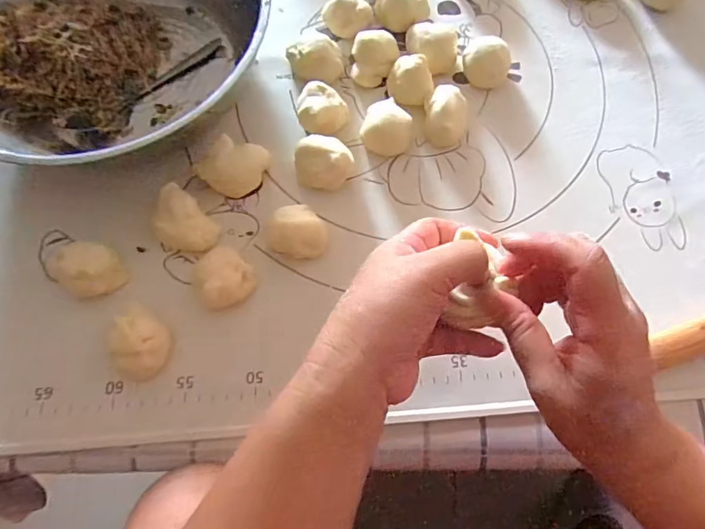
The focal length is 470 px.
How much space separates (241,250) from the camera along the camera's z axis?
390 millimetres

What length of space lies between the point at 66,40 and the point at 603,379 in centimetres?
47.3

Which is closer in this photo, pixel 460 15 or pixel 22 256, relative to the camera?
pixel 22 256

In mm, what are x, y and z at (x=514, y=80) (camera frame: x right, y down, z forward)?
(155, -176, 422)

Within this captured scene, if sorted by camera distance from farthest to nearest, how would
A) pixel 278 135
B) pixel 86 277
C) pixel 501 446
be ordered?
pixel 278 135 → pixel 86 277 → pixel 501 446

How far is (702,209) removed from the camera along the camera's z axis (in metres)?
0.367

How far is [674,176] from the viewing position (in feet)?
1.241

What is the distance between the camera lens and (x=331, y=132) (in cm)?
39.9

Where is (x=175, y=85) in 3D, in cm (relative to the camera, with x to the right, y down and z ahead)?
(-16.1, -16.6, 44.5)

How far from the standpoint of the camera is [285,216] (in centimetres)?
36.5

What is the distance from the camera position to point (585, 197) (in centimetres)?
38.1

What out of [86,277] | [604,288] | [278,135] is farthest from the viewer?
[278,135]

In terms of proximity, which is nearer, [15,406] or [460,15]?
[15,406]

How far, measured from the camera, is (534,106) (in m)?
0.411

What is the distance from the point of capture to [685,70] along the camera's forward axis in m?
0.408

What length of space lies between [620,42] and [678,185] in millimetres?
161

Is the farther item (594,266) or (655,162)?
(655,162)

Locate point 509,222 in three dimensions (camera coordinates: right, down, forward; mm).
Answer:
(134, -36, 379)

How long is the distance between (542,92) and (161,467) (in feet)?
1.435

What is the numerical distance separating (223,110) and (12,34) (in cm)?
17.2

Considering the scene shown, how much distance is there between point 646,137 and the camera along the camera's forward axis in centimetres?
39.3

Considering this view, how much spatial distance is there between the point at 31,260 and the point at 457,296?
1.119 feet

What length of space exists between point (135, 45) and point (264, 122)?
13.6cm
